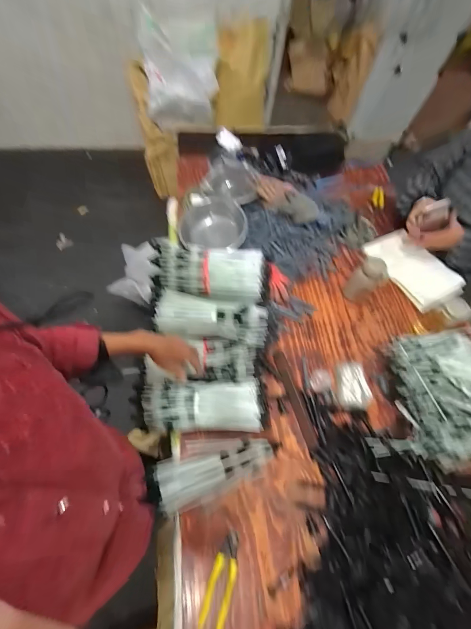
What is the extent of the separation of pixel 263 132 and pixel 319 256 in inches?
25.73

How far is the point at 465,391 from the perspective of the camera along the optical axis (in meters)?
0.726

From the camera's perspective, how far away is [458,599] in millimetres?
547

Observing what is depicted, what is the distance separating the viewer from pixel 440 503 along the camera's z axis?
63.6cm

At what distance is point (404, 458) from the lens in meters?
0.674

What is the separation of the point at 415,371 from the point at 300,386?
0.275 metres

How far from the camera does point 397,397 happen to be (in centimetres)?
75.9

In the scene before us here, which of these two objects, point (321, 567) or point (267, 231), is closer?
point (321, 567)

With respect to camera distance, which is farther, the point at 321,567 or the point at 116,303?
the point at 116,303

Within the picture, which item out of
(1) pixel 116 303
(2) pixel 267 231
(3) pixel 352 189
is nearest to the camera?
(2) pixel 267 231

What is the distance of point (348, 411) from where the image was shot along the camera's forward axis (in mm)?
747

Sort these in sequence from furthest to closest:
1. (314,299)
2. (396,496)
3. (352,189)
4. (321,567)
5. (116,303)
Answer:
(116,303) > (352,189) > (314,299) > (396,496) > (321,567)

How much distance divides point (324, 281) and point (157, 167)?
77.63 inches

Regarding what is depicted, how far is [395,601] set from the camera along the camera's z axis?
51.0cm

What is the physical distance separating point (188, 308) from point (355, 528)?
0.622m

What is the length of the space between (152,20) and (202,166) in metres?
1.559

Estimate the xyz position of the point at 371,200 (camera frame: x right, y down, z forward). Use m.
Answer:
(0.576, -0.477, 1.275)

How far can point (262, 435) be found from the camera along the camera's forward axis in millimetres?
670

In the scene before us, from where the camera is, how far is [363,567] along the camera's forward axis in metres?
0.545

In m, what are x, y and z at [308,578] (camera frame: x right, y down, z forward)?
(0.154, 0.558, 0.562)

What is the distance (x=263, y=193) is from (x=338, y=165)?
1.500 feet

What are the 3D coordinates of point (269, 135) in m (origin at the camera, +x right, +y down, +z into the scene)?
(0.140, -0.750, 1.265)

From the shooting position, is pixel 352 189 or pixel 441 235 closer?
pixel 441 235
